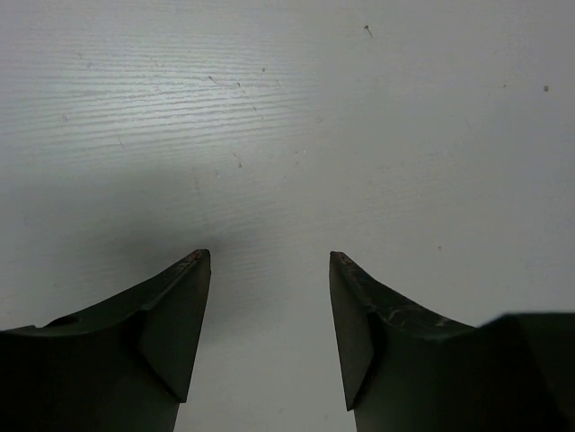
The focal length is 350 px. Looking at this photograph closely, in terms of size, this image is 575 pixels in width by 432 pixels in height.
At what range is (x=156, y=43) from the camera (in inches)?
8.47

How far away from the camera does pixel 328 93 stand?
260mm

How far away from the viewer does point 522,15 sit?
30.9 centimetres

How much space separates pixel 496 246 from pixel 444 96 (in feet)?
0.537

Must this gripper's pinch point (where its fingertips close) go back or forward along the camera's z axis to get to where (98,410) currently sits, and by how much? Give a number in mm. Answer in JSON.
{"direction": "back", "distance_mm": 82}

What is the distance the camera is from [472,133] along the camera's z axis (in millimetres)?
314

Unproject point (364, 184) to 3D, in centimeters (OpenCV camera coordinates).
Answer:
(6.8, -2.9, 28.5)

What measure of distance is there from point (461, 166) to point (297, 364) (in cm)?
22.8

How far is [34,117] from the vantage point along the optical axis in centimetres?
20.1

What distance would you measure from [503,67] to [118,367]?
375 mm

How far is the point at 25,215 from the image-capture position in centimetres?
20.9

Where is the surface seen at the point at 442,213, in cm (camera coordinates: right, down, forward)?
(14.8, -0.5, 32.1)

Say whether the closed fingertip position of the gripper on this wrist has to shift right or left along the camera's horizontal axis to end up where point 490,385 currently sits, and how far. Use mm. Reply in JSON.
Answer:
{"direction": "right", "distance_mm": 30}

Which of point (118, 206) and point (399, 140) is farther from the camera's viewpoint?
point (399, 140)

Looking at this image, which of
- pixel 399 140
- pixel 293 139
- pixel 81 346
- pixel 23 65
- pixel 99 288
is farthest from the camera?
pixel 399 140

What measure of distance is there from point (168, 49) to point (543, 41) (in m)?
0.335

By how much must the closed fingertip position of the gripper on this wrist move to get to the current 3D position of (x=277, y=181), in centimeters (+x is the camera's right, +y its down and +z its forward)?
(0.3, -4.5, 11.0)

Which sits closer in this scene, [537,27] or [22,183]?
[22,183]

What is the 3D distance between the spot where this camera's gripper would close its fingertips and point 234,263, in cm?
11.6

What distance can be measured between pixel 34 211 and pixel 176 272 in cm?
14.9

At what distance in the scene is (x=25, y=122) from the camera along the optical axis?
0.200 meters

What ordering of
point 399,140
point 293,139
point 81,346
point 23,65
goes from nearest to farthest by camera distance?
point 81,346, point 23,65, point 293,139, point 399,140

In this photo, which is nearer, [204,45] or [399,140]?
[204,45]

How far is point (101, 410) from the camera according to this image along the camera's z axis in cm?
6.8

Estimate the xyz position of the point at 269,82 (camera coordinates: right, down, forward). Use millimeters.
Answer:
(-8, -95, 243)

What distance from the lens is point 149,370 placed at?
85 millimetres
